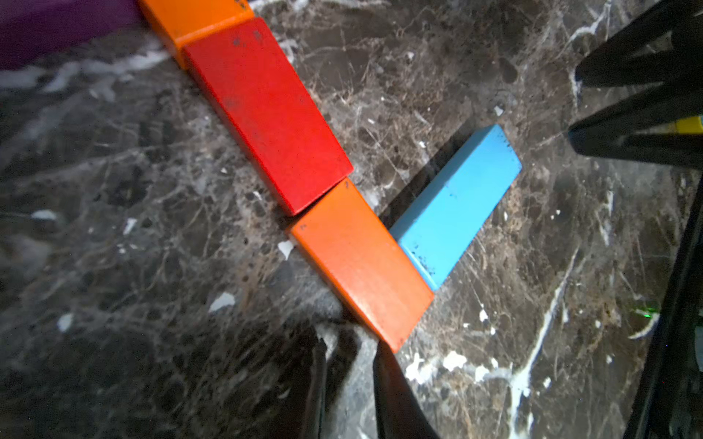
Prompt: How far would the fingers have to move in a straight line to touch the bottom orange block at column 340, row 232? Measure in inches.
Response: 1.7

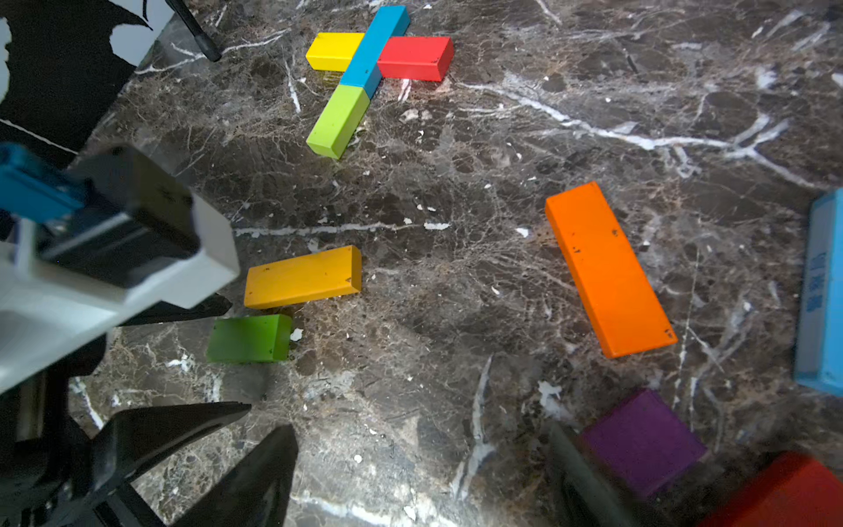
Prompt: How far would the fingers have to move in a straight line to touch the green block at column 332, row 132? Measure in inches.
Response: 9.2

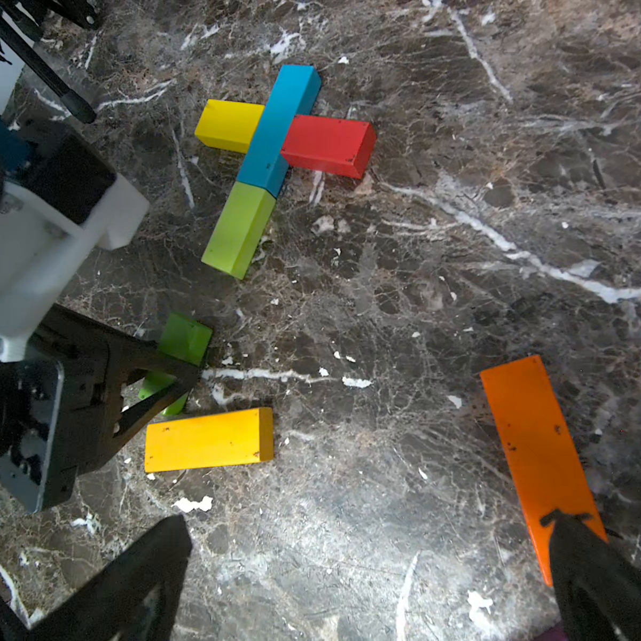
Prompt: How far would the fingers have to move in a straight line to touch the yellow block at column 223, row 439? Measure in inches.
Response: 6.0

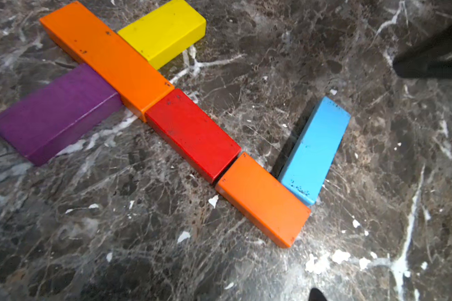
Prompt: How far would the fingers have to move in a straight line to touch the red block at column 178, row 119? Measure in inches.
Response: 4.4

